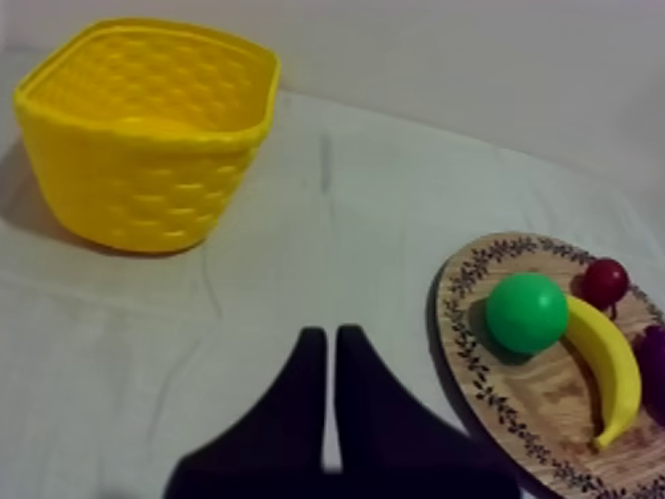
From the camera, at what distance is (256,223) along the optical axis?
450 millimetres

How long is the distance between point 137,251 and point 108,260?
0.026 m

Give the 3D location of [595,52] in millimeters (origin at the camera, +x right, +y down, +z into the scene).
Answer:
(378, -283, 629)

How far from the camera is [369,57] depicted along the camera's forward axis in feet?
2.099

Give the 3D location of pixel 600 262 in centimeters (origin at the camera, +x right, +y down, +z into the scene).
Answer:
(27.9, 1.3, 48.2)

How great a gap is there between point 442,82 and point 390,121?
0.090 m

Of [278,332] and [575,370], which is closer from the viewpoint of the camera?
[278,332]

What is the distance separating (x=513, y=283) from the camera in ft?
1.270

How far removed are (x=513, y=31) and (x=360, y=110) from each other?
0.786ft

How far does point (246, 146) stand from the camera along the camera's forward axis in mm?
333

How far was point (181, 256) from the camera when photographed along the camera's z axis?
0.394 meters

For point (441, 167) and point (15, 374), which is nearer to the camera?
point (15, 374)

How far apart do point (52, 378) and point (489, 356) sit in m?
0.318

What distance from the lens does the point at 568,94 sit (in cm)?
67.0

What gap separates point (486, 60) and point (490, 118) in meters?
0.089

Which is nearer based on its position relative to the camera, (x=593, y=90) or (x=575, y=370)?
(x=575, y=370)

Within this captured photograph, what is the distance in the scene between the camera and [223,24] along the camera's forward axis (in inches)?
23.73

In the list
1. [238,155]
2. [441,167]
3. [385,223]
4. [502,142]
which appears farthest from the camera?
[502,142]

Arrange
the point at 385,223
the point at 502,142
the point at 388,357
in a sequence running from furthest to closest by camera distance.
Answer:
the point at 502,142 → the point at 385,223 → the point at 388,357

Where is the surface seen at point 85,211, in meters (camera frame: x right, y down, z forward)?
(-0.180, -0.028, 0.343)

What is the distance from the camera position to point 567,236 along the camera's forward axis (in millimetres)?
590

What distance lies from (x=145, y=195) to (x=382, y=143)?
14.23 inches

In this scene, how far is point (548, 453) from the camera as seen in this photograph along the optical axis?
1.070 feet
